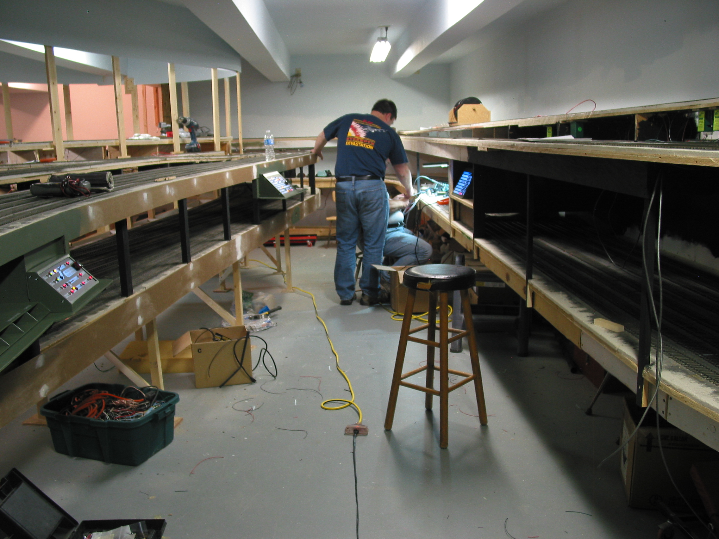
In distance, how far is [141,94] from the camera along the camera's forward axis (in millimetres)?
9180

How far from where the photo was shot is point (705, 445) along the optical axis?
1.99 m

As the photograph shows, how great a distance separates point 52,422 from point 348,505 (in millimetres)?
1457

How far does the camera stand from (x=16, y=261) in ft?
4.91

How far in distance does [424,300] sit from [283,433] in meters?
2.08

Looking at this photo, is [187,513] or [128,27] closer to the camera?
[187,513]

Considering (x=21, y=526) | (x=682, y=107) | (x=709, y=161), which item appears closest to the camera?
(x=709, y=161)

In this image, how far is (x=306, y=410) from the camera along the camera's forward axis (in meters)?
2.95

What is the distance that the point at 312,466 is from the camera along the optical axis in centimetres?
242

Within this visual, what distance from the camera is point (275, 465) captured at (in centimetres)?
243

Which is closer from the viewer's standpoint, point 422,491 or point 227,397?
point 422,491

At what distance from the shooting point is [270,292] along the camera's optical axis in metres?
5.36

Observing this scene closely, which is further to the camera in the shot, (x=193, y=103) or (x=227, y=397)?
(x=193, y=103)

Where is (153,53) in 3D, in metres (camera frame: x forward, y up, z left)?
(4.97, 2.00, 1.91)

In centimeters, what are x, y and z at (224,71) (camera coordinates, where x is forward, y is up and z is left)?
(659, 242, 166)

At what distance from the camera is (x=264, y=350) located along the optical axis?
3.82m

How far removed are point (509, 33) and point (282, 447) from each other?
593 centimetres

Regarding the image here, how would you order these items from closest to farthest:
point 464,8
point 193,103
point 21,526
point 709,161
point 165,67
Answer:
1. point 709,161
2. point 21,526
3. point 464,8
4. point 165,67
5. point 193,103

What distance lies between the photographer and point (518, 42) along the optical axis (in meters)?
6.42

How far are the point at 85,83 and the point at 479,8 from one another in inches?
191

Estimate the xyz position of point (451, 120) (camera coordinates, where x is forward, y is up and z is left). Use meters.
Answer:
(6.04, 1.67, -1.03)

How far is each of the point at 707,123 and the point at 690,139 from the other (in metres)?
0.23

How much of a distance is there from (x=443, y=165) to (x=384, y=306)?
1.70 metres
